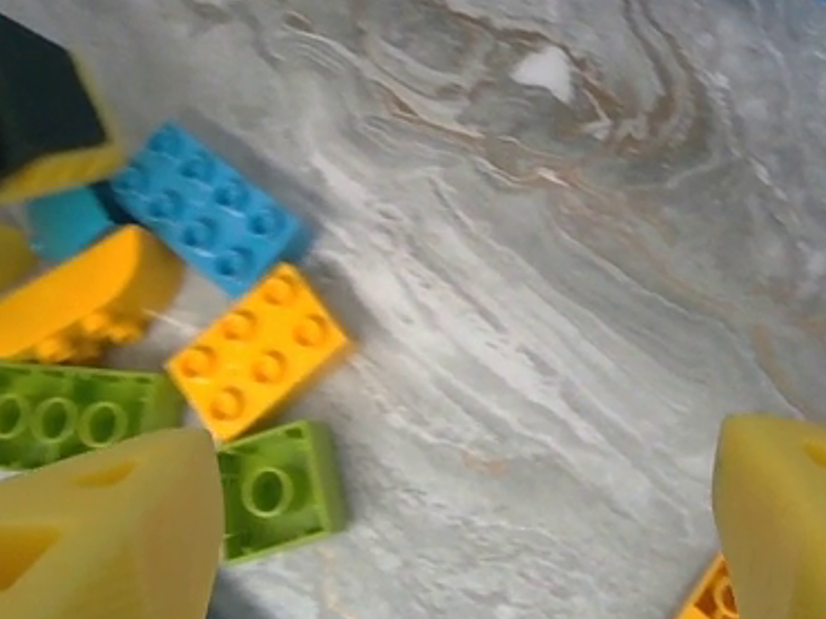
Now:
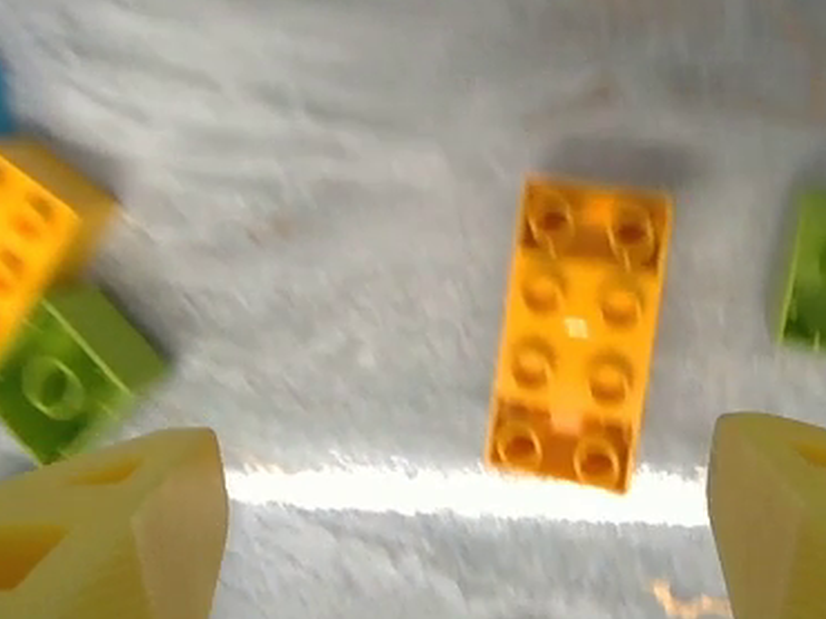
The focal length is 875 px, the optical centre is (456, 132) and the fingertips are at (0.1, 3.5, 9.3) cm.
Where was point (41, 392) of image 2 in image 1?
[251, 488]
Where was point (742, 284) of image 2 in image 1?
out of view
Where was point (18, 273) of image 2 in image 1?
[282, 373]
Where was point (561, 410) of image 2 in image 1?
out of view
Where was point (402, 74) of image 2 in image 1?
[649, 410]
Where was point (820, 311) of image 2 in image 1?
out of view
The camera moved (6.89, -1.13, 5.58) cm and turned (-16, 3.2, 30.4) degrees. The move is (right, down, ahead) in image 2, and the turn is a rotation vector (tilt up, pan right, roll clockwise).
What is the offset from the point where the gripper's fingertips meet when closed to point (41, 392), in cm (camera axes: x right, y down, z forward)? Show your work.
Same point in image 1: (251, 488)
Lens distortion: small
With the camera's turn undone = (251, 488) rotated by (16, -3.2, -30.4) degrees = (353, 299)
Shift in x = 353 - 41 = 312 px
Pixels from centre = 353 - 456 = -103 px
Depth = (focal length * move right - pixels from centre * move ahead) / shift = (875 * 6.89 - (-103) * 5.58) / 312 = (6028.75 - (-574.74)) / 312 = 6603.49 / 312 = 21.2 cm
Right of the camera = (x - centre x) * depth / focal length = (41 - 456) * 21.2 / 875 = -10.1 cm
Down from the camera = (y - centre y) * depth / focal length = (392 - 132) * 21.2 / 875 = 6.3 cm
From the fingertips = (right, down, depth) - fingertips = (-10.1, 6.3, 21.2) - (0.1, 3.5, 9.3) = (-10.2, 2.8, 11.9) cm
Is that point where the fingertips would close? no
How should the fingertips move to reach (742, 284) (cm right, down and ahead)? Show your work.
Same point in image 1: out of view, so can't triangulate
Estimated depth ~ 19.2 cm
Right of the camera = (x - centre x) * depth / focal length = (742 - 456) * 19.2 / 875 = 6.3 cm
Down from the camera = (y - centre y) * depth / focal length = (284 - 132) * 19.2 / 875 = 3.3 cm
From the fingertips = (right, down, depth) - fingertips = (6.3, 3.3, 19.2) - (0.1, 3.5, 9.3) = (6.2, -0.2, 9.9) cm
Is that point where the fingertips would close? no
